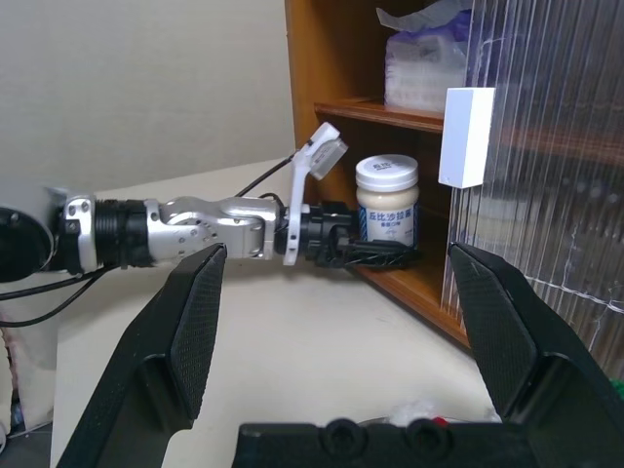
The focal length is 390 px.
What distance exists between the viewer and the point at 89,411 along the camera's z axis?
6.0 centimetres

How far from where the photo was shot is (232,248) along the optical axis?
344mm

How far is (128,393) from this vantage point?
0.062 m

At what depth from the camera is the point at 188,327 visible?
7.7 cm

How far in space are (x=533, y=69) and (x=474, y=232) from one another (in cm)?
10.4

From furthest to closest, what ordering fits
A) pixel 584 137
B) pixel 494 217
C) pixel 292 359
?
pixel 292 359, pixel 494 217, pixel 584 137

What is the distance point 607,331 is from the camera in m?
0.204

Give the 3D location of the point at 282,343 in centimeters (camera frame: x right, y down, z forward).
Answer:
(-1.9, 9.1, 31.8)

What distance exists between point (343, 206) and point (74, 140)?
79.3 centimetres

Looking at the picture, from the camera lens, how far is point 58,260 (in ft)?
0.961

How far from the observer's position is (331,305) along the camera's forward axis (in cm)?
36.0

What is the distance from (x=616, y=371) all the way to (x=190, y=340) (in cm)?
23.6

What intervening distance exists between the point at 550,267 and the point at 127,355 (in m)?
0.232

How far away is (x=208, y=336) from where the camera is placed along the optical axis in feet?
0.296

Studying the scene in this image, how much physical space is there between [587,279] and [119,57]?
37.98 inches

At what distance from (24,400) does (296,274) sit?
111.2cm

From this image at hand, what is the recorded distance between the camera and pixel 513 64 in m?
0.205

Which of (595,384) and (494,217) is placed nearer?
(595,384)

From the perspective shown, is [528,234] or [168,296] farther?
[528,234]

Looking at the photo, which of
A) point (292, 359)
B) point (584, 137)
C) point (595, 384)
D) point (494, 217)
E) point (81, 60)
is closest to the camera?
point (595, 384)

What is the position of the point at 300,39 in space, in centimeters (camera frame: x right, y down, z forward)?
(-0.4, -18.9, 37.1)

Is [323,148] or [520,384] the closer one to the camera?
[520,384]

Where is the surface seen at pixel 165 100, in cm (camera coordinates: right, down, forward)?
(-33.8, -32.3, 92.6)
